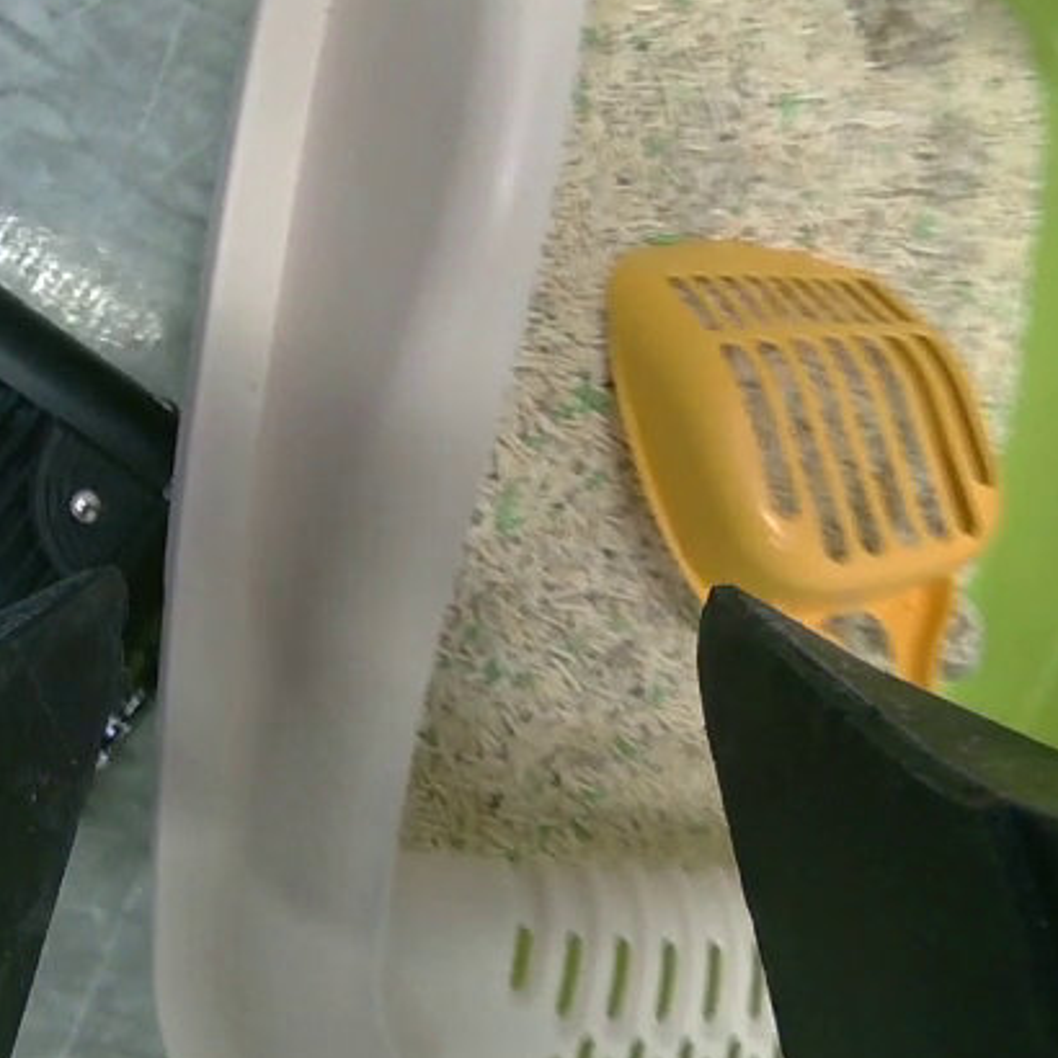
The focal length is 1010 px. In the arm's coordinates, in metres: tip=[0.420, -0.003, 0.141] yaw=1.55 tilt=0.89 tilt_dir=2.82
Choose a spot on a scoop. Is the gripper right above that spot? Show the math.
Scoop: pixel (827, 439)
Spot straight below the gripper: (403, 599)
Offset right in the picture ≈ 0.125 m
Offset up in the picture ≈ 0.025 m
Picture right, in the arm's axes = (cos(yaw), sin(yaw)) = (cos(1.55), sin(1.55)) = (0.021, 1.000)
Picture up, in the arm's axes = (-sin(yaw), cos(yaw)) = (-1.000, 0.021)
Move = offset right × picture right + offset up × picture up = 0.125 × (0.021, 1.000) + 0.025 × (-1.000, 0.021) = (-0.022, 0.126) m
Goal = tip + move = (0.420, -0.003) + (-0.022, 0.126) = (0.398, 0.123) m
Length of the move = √((-0.022)² + 0.126²) = 0.128 m
Lined up (within 0.02 m)? 0.128 ≥ 0.02, so no
